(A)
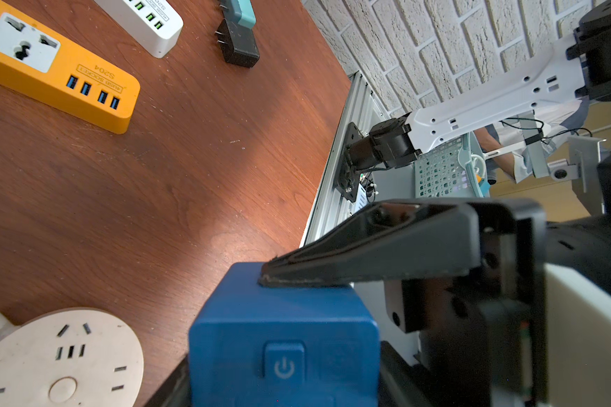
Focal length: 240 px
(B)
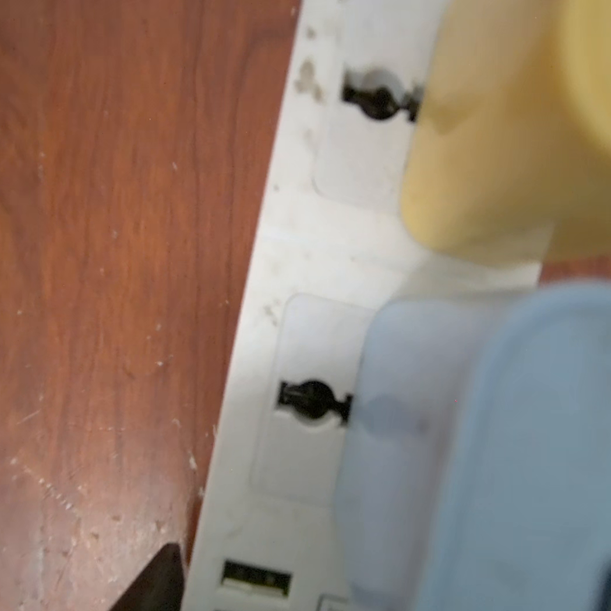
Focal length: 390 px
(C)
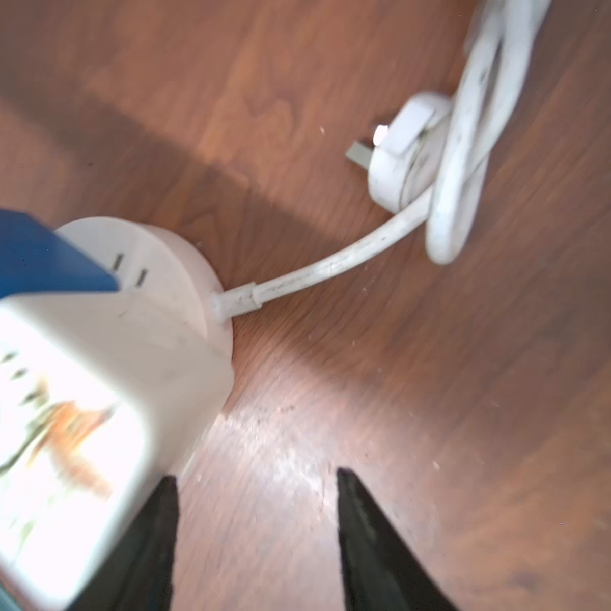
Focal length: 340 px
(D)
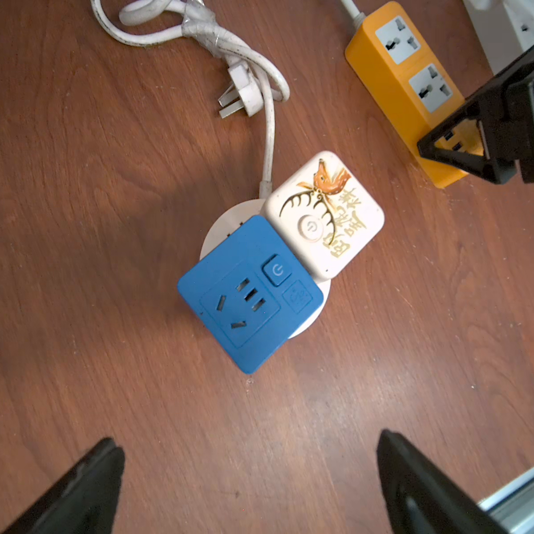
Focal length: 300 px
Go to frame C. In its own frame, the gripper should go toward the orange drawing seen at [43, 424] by 5.4 centimeters to the left and 2.7 centimeters up.
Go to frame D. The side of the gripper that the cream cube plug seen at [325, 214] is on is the right.
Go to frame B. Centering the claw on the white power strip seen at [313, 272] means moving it 0.1 centimeters to the left and 6.7 centimeters up.
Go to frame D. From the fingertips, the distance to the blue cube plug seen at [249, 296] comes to 7.3 centimeters.
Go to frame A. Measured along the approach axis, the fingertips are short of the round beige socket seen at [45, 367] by 3.7 centimeters.
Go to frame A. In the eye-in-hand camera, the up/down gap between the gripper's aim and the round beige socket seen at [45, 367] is 7.4 centimeters down.
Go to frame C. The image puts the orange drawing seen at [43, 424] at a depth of 8.2 centimeters.
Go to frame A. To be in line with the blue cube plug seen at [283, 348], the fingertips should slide 0.1 centimeters to the left.
